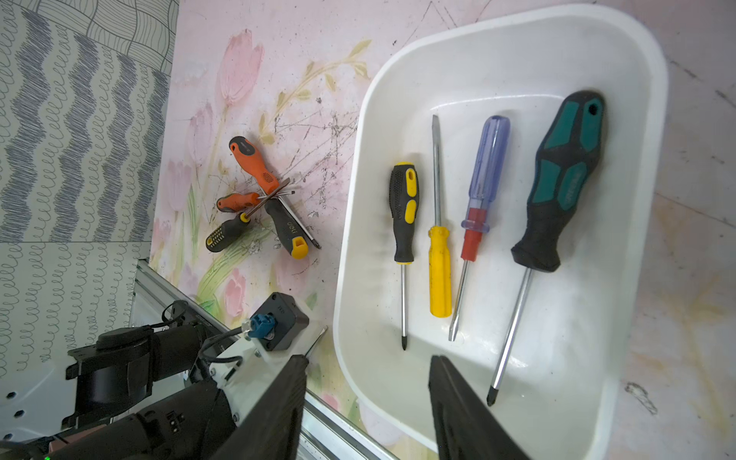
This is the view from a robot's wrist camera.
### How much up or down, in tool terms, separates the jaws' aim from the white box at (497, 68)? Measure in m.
0.099 metres up.

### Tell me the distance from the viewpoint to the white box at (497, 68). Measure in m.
0.183 metres.

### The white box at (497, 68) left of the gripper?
No.

